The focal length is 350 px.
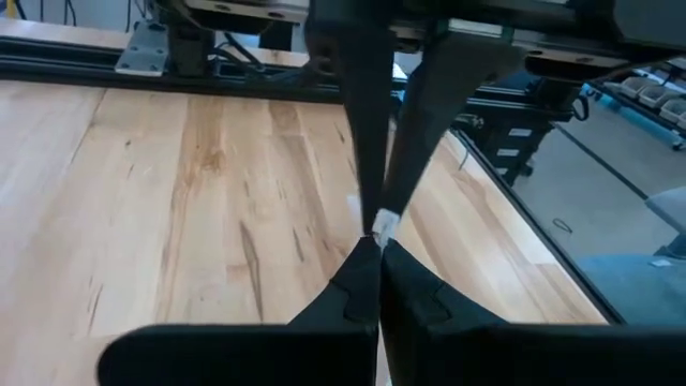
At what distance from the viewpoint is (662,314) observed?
19.25 inches

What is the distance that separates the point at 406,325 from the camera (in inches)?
2.75

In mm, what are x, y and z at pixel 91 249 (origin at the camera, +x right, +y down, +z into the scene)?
(-185, 39, 251)

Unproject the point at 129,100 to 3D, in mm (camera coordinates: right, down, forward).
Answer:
(-252, -112, 400)

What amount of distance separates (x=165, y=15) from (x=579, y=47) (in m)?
0.418

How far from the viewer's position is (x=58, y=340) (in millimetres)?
202

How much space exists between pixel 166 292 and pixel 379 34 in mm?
221

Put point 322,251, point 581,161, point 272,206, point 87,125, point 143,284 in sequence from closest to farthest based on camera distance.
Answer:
point 143,284, point 322,251, point 272,206, point 87,125, point 581,161

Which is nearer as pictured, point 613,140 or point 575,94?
point 575,94

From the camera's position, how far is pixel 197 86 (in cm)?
43.7

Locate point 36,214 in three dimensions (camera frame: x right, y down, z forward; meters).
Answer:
(-0.235, 0.014, 0.262)

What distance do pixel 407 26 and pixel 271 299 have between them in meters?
0.203

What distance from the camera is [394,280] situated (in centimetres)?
7.7

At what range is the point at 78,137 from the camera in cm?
33.6

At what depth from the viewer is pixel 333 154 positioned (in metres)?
0.406

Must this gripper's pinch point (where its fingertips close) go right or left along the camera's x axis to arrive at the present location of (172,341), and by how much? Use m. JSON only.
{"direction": "left", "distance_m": 0.027}

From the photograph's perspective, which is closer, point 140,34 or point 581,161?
point 140,34

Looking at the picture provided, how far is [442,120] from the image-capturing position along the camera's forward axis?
4.87 inches

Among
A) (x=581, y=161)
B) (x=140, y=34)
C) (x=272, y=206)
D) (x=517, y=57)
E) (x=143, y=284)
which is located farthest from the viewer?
(x=581, y=161)

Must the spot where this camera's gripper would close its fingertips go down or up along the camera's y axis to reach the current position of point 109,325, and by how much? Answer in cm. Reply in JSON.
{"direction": "down", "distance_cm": 6.1}

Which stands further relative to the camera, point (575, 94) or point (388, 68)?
point (575, 94)

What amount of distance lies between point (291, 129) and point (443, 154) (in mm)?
200

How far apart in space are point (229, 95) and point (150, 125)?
0.377 ft

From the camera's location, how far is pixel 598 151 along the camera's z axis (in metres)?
2.421

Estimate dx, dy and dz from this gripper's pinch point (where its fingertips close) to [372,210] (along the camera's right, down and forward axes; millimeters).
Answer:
(0, -14, 23)

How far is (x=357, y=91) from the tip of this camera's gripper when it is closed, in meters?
0.056

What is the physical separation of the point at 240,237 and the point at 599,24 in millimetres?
260
